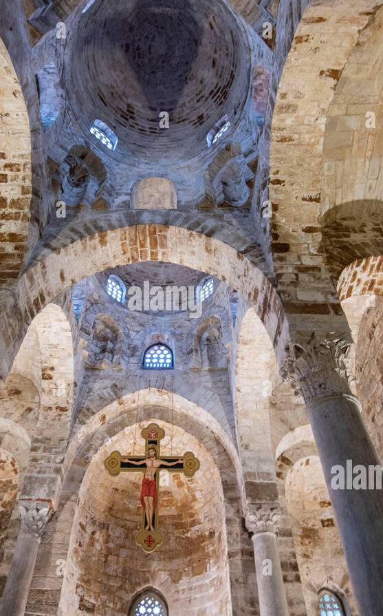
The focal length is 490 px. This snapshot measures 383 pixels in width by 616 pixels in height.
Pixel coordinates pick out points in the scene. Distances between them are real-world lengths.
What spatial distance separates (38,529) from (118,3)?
45.8 feet

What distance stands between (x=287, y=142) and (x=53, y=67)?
5692mm

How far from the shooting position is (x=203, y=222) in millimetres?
8718

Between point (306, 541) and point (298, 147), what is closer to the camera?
point (298, 147)

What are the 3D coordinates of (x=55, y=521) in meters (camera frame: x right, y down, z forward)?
(-2.93, 4.59, 10.17)

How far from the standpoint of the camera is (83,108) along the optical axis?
11.9 metres

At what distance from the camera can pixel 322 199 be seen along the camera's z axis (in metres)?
8.01

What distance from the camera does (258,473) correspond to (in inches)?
388

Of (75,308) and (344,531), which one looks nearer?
(344,531)

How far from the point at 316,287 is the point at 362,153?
2.74 m

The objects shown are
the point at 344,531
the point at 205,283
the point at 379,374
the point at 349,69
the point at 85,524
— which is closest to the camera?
the point at 344,531

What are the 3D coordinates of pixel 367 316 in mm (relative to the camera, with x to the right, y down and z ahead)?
(3458, 179, 9864)

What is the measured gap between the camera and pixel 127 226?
28.2 feet

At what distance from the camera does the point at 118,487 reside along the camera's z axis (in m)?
12.4

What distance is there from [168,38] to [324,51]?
33.1 ft

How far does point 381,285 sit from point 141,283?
860 cm

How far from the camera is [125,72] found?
14688mm

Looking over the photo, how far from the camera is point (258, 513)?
9.22 metres

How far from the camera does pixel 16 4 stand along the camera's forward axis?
7496 millimetres

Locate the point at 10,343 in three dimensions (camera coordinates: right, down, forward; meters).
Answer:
(-2.53, 0.50, 6.71)

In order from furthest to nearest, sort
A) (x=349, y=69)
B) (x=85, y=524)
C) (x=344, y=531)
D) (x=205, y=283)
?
1. (x=205, y=283)
2. (x=85, y=524)
3. (x=349, y=69)
4. (x=344, y=531)

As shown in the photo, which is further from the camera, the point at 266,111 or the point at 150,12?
the point at 150,12

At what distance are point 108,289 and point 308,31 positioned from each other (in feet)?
29.0
